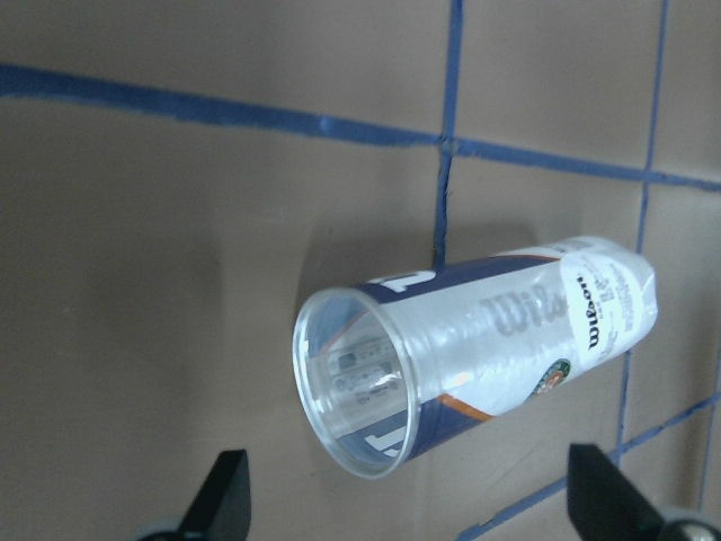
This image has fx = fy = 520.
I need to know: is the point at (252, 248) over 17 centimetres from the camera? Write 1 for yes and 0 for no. 1
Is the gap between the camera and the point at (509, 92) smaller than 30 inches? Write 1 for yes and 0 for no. 1
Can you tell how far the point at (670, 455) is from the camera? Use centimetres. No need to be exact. roughly 54 centimetres
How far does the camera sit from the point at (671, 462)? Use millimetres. roughly 548 millimetres
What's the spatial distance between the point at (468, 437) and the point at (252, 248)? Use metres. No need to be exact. roughly 0.19 metres
